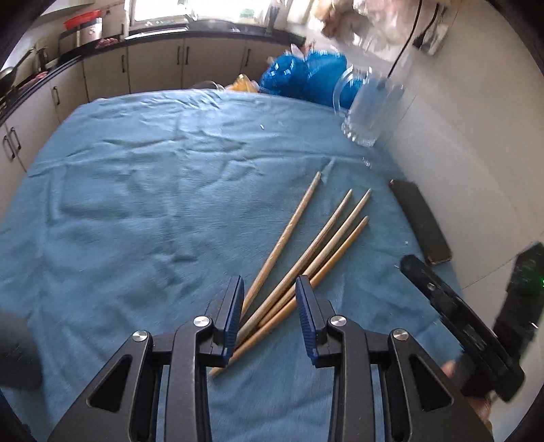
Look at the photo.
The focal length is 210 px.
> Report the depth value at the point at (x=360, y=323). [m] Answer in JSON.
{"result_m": 0.169}
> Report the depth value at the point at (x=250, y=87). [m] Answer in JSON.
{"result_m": 0.609}
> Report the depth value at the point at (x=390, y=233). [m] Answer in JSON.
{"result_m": 0.245}
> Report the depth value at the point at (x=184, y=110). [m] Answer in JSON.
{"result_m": 0.287}
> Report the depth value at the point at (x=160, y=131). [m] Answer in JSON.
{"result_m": 0.246}
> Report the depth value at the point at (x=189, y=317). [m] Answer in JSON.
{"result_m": 0.140}
